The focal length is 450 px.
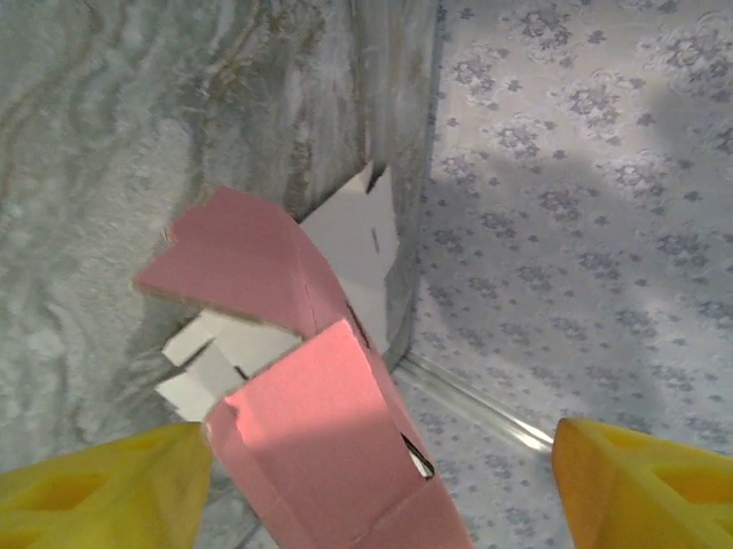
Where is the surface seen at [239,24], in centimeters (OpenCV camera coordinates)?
(-8.0, -15.2, 27.0)

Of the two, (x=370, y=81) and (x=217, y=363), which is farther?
(x=370, y=81)

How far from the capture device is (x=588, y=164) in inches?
18.34

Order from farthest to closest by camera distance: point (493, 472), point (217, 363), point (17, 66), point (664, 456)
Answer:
point (493, 472)
point (217, 363)
point (17, 66)
point (664, 456)

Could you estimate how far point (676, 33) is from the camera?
0.363 meters

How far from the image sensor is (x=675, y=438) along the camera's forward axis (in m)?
0.602

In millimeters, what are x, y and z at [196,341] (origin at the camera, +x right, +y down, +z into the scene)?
(-135, 51, 345)

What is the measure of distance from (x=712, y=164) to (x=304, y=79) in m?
0.366

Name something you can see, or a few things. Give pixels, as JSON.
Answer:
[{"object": "pink box", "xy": [322, 435]}]

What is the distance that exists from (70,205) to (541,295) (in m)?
0.537

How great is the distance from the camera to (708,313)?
478 millimetres

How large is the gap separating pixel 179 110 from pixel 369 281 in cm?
30.3

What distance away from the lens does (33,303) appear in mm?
241

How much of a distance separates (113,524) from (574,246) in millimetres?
548

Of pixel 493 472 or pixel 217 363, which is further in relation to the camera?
pixel 493 472

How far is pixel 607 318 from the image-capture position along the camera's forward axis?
559 millimetres

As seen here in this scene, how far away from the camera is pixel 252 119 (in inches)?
12.15

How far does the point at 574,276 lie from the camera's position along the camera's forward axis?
1.814ft
